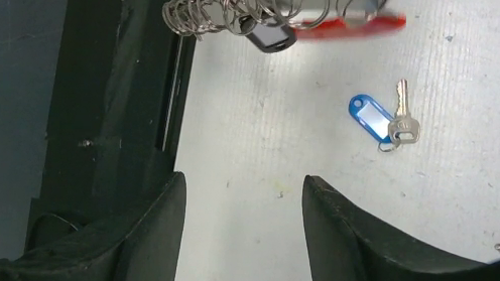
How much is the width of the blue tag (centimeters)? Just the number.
2.2

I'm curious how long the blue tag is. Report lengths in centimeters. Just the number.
4.0

